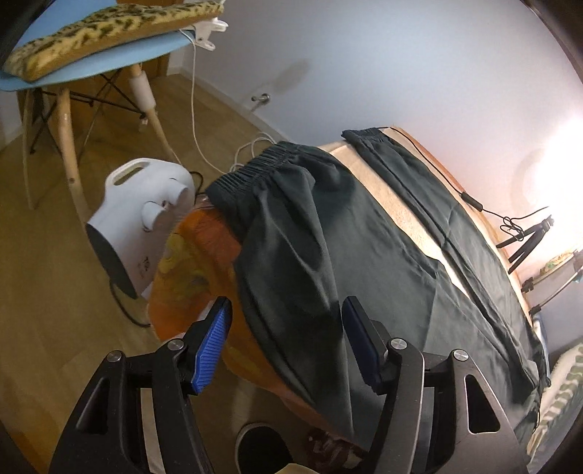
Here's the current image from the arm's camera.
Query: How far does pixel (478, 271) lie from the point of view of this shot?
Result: 24.2 cm.
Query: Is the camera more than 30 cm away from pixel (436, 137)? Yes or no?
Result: Yes.
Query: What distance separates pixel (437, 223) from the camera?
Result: 23.8 cm.
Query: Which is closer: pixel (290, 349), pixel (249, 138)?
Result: Pixel (290, 349).
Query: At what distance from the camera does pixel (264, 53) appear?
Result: 63.0 cm.
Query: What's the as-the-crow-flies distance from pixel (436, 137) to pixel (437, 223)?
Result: 42.7 cm.
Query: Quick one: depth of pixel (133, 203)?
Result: 24.7 cm.
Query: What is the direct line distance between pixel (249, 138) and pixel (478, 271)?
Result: 82.8 cm.
